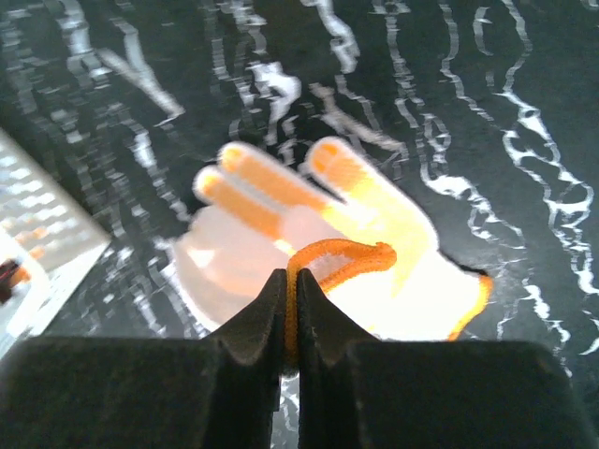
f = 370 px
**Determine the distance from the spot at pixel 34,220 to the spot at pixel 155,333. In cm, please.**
15 centimeters

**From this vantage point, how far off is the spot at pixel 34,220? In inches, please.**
11 inches

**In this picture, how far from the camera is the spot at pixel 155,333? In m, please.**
0.36 meters

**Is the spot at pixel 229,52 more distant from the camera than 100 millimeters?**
yes

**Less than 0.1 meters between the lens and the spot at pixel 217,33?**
no

